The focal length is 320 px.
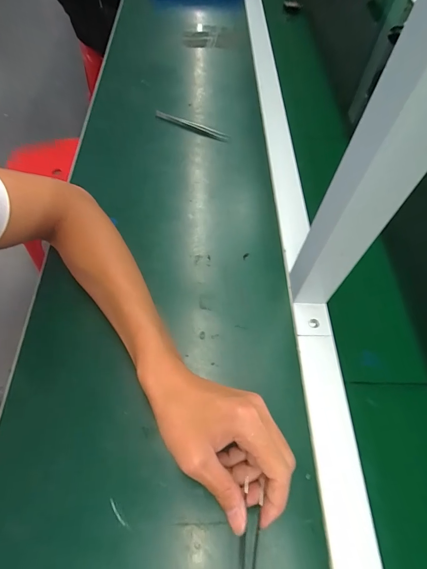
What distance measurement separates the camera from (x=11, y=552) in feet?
0.841

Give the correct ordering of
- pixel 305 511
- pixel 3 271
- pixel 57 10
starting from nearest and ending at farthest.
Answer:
pixel 305 511
pixel 3 271
pixel 57 10

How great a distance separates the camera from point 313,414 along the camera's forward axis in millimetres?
319

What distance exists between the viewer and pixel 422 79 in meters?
0.159

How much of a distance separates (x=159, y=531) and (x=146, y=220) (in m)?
0.341

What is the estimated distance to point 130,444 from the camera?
0.969ft

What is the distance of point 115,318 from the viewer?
321mm

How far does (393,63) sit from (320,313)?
9.63 inches

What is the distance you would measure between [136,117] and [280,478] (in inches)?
22.51

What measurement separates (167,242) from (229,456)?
25.5 centimetres

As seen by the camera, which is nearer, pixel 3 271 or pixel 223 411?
pixel 223 411

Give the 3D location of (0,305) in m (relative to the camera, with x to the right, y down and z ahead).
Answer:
(-0.768, 0.075, 1.154)

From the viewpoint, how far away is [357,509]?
0.284 metres

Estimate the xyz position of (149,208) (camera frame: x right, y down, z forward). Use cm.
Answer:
(-8.9, -10.5, 44.5)

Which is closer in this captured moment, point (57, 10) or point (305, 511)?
point (305, 511)

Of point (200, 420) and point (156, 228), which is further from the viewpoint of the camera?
point (156, 228)

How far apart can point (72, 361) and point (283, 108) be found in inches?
22.38

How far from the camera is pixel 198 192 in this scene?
0.459m

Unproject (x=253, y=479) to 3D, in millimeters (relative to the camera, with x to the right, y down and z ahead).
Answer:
(33, 164, 269)

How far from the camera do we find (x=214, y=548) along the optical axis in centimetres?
26.3

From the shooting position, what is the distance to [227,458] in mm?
283

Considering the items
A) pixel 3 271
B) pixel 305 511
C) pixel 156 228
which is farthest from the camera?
pixel 3 271

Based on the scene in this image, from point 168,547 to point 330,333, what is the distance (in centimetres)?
25.2
